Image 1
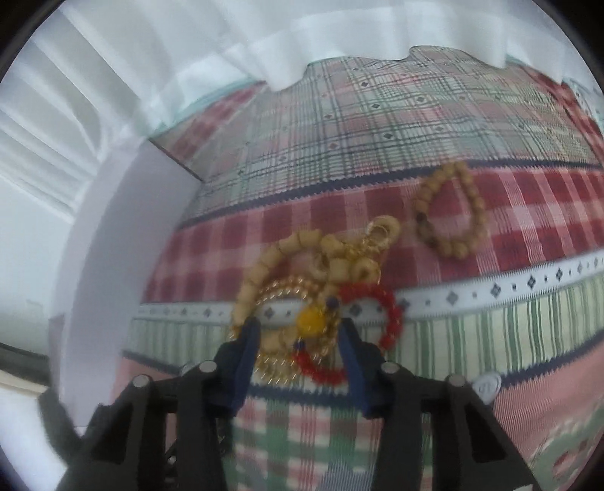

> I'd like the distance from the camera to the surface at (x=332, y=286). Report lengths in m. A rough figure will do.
0.14 m
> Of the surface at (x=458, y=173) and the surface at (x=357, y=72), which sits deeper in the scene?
the surface at (x=357, y=72)
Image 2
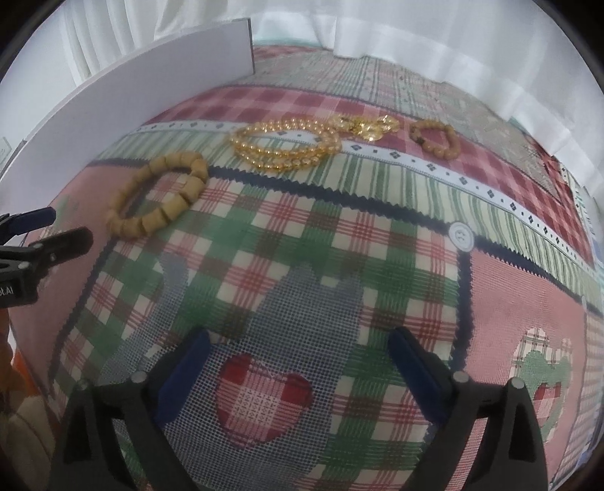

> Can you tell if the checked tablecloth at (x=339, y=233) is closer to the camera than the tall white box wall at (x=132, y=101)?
yes
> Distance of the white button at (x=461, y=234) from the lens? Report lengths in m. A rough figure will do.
0.13 m
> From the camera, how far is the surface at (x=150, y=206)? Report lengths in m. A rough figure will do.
0.15 m
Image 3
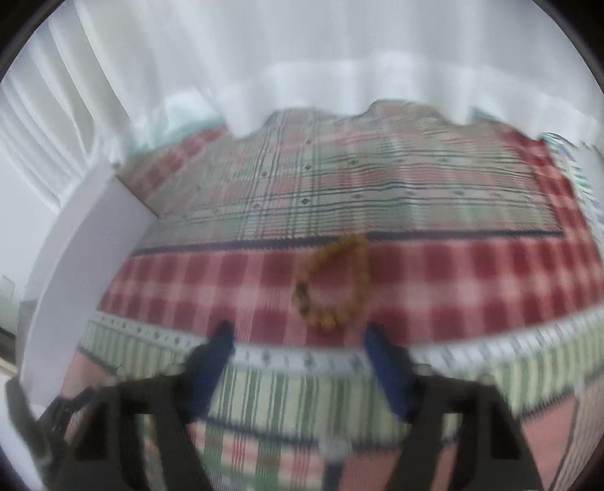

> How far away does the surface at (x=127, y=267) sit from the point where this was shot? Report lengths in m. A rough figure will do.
0.26 m
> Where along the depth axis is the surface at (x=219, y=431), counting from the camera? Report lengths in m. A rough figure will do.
0.14 m
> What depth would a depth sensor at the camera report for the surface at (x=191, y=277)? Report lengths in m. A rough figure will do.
0.22 m
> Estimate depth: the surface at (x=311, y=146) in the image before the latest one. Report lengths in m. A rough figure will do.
0.17 m
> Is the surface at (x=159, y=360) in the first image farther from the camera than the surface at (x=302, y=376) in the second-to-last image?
yes
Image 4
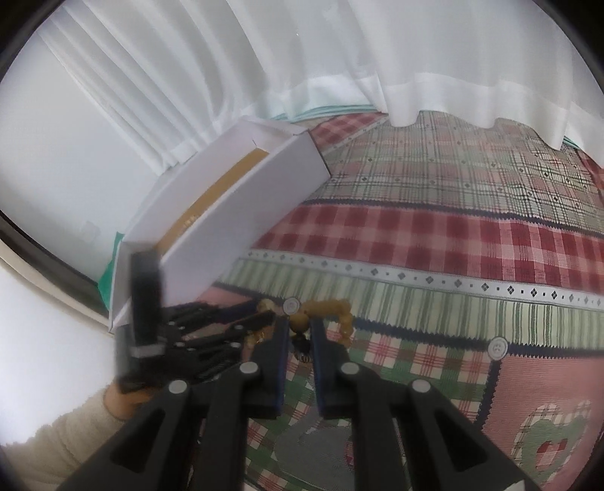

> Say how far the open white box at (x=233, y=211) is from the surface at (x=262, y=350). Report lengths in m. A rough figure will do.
0.27 m
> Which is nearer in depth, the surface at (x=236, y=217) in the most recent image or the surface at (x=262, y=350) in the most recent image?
the surface at (x=262, y=350) in the most recent image
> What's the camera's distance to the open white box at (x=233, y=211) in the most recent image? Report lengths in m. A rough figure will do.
0.32 m
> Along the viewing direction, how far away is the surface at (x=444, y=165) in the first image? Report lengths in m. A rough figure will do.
0.14 m
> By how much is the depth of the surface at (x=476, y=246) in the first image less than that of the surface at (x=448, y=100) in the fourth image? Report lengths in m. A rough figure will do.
0.17 m
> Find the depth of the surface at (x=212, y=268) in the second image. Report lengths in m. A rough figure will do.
0.13 m
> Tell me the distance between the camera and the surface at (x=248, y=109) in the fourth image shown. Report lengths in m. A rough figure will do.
0.56 m
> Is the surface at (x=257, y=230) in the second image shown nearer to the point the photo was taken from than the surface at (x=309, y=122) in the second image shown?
yes
